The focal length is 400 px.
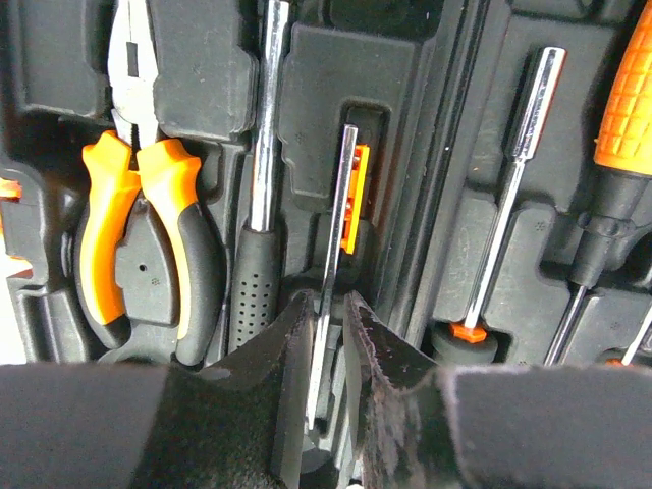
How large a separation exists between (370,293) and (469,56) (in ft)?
0.264

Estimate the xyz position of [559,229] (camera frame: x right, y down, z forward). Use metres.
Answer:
(0.082, -0.007, 0.141)

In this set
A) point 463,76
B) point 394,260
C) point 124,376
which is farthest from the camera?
point 394,260

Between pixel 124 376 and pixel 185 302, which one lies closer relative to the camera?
pixel 124 376

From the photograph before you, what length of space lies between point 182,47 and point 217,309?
9.3 centimetres

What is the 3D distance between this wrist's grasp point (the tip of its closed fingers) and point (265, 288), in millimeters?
24

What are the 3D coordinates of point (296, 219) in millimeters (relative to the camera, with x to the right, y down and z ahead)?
(-13, -11, 155)

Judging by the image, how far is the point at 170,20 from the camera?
0.386 feet

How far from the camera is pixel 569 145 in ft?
0.432

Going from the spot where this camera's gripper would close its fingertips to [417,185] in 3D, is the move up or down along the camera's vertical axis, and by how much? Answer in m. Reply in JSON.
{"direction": "up", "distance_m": 0.038}

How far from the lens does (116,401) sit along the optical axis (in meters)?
0.032

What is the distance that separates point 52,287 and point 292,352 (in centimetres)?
11.5

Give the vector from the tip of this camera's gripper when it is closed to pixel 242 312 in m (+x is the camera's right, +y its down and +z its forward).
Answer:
(-0.034, 0.006, 0.008)

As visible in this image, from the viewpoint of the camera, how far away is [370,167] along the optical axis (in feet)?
0.437

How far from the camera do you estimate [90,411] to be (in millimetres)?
32

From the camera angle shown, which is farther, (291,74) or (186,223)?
(186,223)

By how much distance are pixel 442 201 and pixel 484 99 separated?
3.2cm

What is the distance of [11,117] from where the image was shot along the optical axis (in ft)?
0.421

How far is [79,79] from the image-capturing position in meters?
0.127

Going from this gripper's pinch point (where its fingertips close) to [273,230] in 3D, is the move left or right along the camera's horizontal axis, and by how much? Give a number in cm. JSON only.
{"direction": "left", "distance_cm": 2.0}

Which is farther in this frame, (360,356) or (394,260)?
(394,260)

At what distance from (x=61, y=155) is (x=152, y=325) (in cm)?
7.9

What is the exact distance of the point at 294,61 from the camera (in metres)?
0.119

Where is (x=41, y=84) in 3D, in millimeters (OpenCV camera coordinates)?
(-93, -53, 128)

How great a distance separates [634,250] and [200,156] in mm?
166

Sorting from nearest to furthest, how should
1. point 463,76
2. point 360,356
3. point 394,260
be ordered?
point 360,356
point 463,76
point 394,260

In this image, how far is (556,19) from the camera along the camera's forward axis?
4.77 inches
